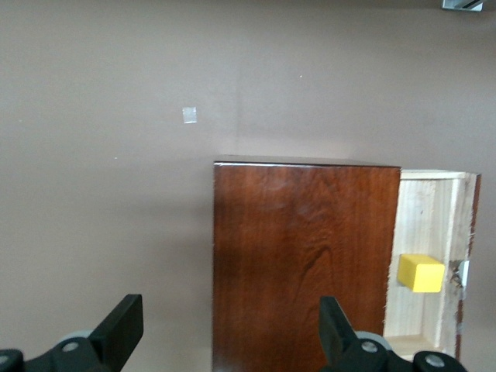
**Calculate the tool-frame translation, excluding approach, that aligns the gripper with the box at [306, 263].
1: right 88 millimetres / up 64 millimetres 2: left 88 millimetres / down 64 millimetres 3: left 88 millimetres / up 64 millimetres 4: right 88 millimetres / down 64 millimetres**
4

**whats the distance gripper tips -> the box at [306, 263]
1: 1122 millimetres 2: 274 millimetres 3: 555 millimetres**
2

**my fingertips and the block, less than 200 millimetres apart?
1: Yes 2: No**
2

